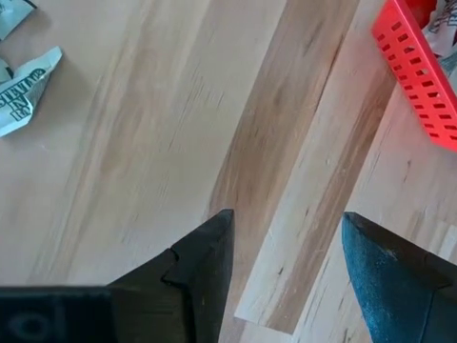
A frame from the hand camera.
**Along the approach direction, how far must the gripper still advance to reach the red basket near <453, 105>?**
About 0.061 m.

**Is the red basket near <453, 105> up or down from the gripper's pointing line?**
You'd move up.

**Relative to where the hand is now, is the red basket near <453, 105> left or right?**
From what I can see, right.

